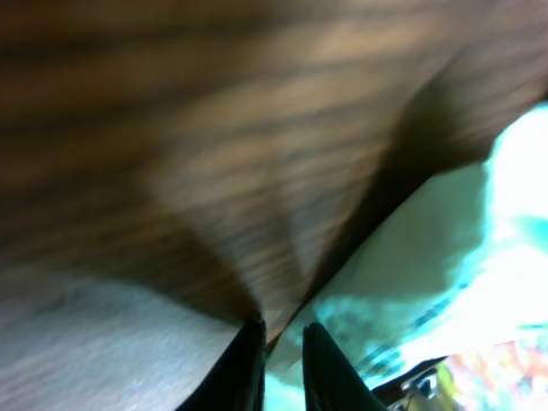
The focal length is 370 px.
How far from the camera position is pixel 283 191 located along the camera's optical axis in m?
0.056

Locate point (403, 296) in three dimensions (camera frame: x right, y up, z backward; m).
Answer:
(0.031, -0.021, -0.086)

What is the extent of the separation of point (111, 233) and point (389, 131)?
4.2 cm

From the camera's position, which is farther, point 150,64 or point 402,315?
point 402,315

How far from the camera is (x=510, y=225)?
0.262 ft

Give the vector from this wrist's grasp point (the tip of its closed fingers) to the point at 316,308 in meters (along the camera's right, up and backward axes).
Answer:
(0.009, 0.007, -0.002)

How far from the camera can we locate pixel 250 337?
0.266ft

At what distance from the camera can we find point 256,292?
7.9 centimetres

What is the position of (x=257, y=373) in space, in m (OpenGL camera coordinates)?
(-0.003, -0.036, -0.079)

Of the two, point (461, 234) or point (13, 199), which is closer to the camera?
point (13, 199)

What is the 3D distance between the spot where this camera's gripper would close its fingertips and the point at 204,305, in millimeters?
30

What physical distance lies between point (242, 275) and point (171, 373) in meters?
0.045

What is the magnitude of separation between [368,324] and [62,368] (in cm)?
6.8

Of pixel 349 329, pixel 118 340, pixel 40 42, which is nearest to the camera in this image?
pixel 40 42

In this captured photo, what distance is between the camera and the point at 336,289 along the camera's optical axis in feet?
0.302

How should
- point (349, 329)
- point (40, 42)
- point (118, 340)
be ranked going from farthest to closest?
point (349, 329) > point (118, 340) > point (40, 42)

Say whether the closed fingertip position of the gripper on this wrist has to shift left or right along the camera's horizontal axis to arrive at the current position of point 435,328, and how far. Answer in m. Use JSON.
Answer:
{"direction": "right", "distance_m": 0.040}

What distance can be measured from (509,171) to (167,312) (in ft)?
0.247

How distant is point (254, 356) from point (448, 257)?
0.046m

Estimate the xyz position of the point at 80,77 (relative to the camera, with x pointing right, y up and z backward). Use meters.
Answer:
(-0.017, 0.011, -0.032)

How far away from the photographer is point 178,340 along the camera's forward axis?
0.082 metres

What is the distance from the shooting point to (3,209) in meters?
0.039

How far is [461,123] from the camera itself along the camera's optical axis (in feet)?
0.209

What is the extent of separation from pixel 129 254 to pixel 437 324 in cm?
7.8

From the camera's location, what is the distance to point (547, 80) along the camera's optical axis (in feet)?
0.211

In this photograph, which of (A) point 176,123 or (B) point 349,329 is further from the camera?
(B) point 349,329
